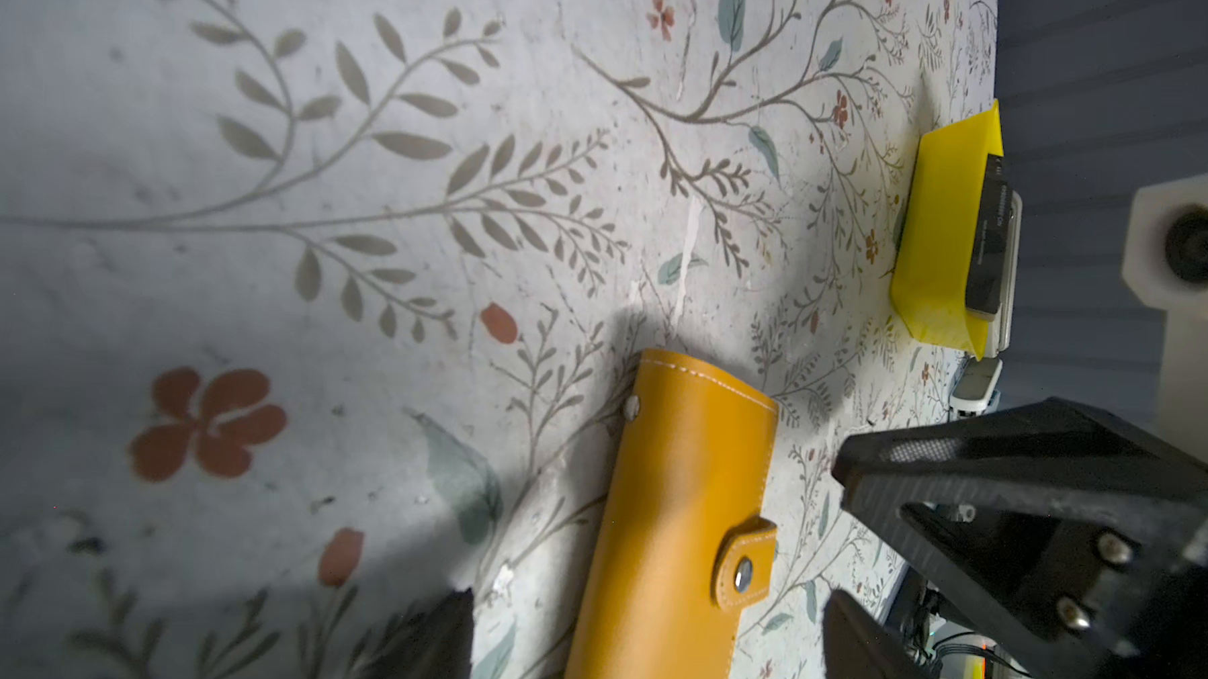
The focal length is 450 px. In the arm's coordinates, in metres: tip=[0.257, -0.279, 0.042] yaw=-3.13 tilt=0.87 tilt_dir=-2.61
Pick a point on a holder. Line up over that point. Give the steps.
Holder: at (669, 516)
Where the gripper would land: (556, 568)
Error right in the picture ≈ 0.019 m
Error up in the picture ≈ 0.013 m
Picture right, in the arm's axes = (cos(yaw), sin(yaw)) = (cos(-3.13), sin(-3.13)) = (-1.000, -0.012)
Picture up, in the arm's axes = (-sin(yaw), cos(yaw)) = (0.012, -1.000)
Move = error right · picture right + error up · picture up = 0.019 · (-1.000, -0.012) + 0.013 · (0.012, -1.000) = (-0.019, -0.013) m
Target = tip + move = (0.257, -0.279) + (-0.019, -0.013) = (0.238, -0.292) m
Length of the move = √((-0.019)² + (-0.013)²) = 0.023 m
Lined up before moving (within 0.02 m)? 0.023 ≥ 0.02, so no
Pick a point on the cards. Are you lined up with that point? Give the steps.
Cards: at (987, 235)
Where the gripper would land: (556, 568)
Error right in the picture ≈ 0.287 m
Error up in the picture ≈ 0.108 m
Picture right, in the arm's axes = (cos(yaw), sin(yaw)) = (cos(-3.13), sin(-3.13)) = (-1.000, -0.012)
Picture up, in the arm's axes = (-sin(yaw), cos(yaw)) = (0.012, -1.000)
Move = error right · picture right + error up · picture up = 0.287 · (-1.000, -0.012) + 0.108 · (0.012, -1.000) = (-0.286, -0.111) m
Target = tip + move = (0.257, -0.279) + (-0.286, -0.111) = (-0.029, -0.390) m
Length of the move = √((-0.286)² + (-0.111)²) = 0.307 m
Lined up (within 0.02 m)? 0.307 ≥ 0.02, so no
